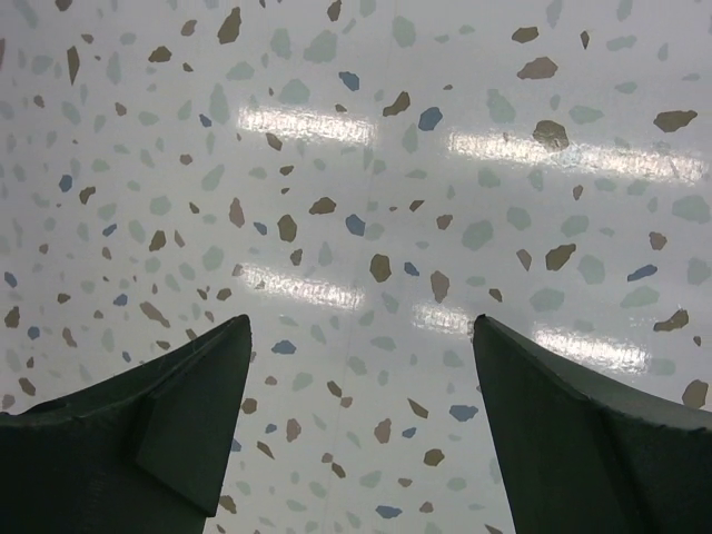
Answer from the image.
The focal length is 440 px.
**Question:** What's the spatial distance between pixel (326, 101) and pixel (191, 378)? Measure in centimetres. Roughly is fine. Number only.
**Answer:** 23

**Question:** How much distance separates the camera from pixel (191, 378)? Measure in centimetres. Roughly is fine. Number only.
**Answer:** 10

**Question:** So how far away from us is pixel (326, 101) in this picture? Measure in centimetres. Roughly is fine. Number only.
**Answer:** 28

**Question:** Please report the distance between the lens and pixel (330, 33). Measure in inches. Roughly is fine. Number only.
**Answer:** 11

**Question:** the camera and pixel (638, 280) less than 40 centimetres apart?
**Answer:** yep

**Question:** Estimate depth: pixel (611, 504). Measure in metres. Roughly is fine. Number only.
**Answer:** 0.07

